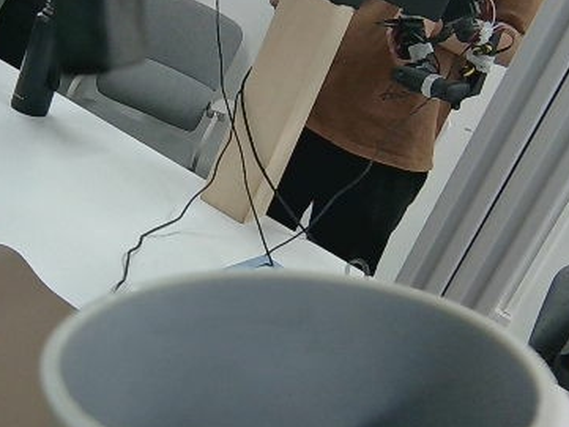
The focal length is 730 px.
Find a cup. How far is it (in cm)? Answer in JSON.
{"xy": [259, 407], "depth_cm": 15.8}
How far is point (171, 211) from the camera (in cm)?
118.5
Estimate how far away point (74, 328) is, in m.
0.127
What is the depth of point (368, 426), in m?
0.156
